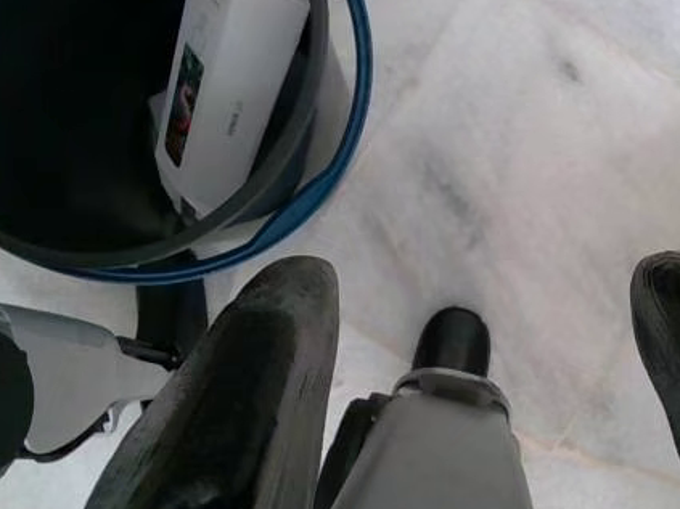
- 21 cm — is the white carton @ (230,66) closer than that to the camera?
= No
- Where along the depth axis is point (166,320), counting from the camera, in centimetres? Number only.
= 65.6
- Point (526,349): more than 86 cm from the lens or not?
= No
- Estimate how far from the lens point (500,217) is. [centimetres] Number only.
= 62.6
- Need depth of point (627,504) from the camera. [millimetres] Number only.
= 597
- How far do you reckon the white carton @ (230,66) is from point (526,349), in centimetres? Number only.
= 37.0
